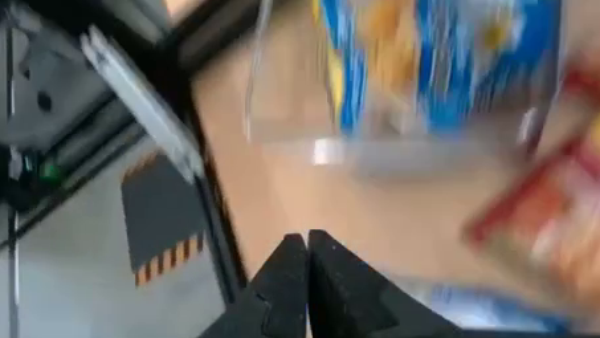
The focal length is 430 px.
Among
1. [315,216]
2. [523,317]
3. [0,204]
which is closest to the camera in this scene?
[523,317]

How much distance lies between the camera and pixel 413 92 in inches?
9.35

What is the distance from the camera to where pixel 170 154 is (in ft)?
1.280

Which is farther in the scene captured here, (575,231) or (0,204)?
(0,204)

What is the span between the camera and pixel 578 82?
26.6 cm

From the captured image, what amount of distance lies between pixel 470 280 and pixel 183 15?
371 millimetres

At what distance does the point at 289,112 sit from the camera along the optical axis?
36.9 cm

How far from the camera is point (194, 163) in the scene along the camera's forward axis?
1.283 ft

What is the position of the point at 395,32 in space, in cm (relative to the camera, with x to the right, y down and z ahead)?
(4.9, -7.2, 23.5)

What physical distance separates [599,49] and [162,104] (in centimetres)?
32.8

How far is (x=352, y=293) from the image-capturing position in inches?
2.83

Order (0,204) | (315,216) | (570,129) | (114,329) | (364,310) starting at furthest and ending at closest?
(114,329)
(0,204)
(315,216)
(570,129)
(364,310)

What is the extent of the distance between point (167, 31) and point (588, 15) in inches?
13.98

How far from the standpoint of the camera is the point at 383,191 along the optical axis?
0.305 meters

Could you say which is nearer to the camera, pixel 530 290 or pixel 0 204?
pixel 530 290

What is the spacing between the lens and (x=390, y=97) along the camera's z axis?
0.240m

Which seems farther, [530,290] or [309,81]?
[309,81]

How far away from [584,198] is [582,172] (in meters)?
0.015

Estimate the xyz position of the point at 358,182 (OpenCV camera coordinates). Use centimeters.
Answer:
(4.1, 1.0, 31.7)

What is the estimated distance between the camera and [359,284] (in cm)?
7.5

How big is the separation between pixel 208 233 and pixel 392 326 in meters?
0.317

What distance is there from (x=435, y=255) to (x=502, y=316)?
2.53 inches

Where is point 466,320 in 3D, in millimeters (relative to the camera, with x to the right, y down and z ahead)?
(82, 75, 218)
